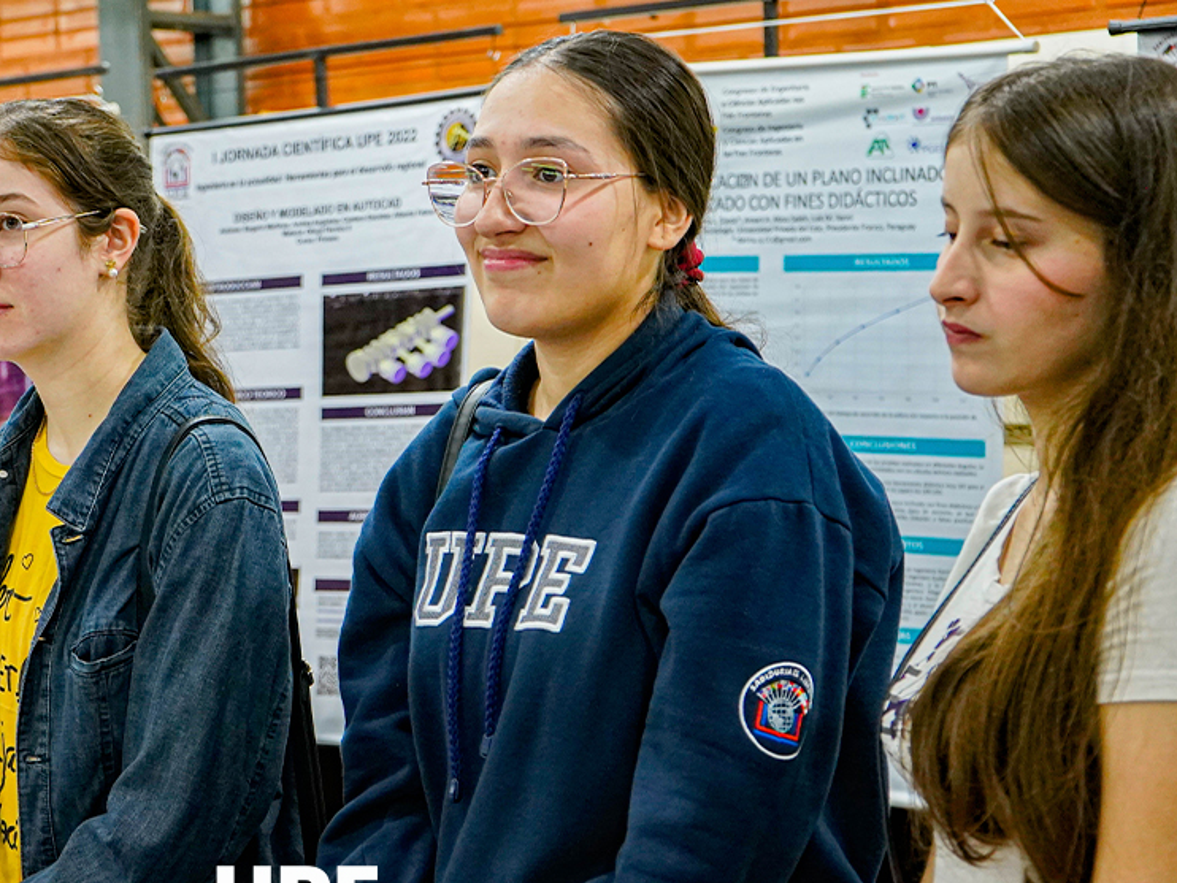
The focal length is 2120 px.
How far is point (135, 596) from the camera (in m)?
1.695
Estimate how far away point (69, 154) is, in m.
1.767
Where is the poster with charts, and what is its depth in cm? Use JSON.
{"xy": [329, 313], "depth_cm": 337.6}
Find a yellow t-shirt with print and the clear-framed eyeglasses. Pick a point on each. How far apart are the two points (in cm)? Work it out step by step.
Yellow t-shirt with print: at (13, 650), depth ≈ 176.5 cm
Clear-framed eyeglasses: at (516, 186), depth ≈ 152.9 cm
Gap across the image ≈ 52.7 cm
Depth gap = 176.5 − 152.9 = 23.6 cm
Distance = √(gap across the image² + depth gap²) = √(52.7² + 23.6²) = 57.7 cm
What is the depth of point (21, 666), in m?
1.746
